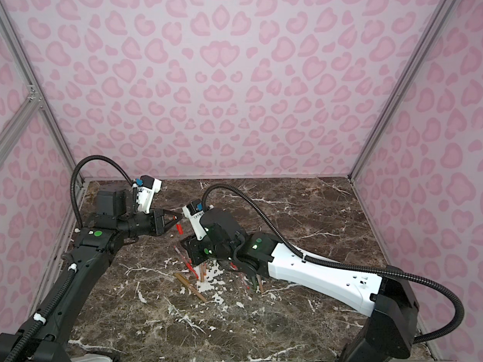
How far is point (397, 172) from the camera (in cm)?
101.1
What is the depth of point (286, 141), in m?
1.14
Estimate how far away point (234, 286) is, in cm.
92.2
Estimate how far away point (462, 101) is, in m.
0.76
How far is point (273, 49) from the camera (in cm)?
88.1
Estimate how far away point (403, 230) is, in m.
0.99
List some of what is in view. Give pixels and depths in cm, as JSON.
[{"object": "aluminium frame diagonal", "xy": [4, 139], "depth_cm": 78.7}, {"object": "gold pen", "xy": [183, 280], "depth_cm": 93.2}]
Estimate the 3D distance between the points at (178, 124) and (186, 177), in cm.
25.6
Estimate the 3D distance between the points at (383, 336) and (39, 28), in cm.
109.4
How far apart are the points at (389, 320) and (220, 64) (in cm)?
81.7
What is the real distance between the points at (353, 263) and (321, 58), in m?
0.68
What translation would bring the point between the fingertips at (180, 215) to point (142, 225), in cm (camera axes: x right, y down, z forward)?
-8.1, 1.9, -9.3
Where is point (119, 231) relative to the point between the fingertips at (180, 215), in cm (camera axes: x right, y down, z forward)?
-11.6, 2.6, -15.6
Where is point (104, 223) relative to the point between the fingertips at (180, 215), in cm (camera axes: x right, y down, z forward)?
-14.9, 1.0, -15.2
